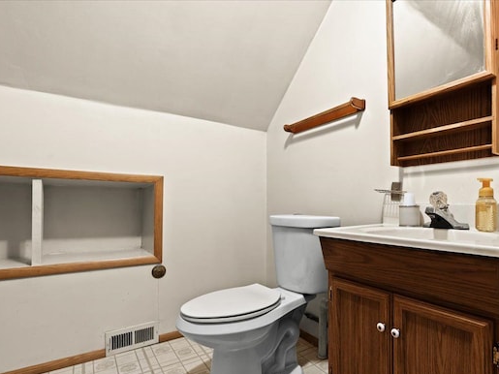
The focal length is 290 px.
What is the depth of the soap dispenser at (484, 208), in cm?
106.9
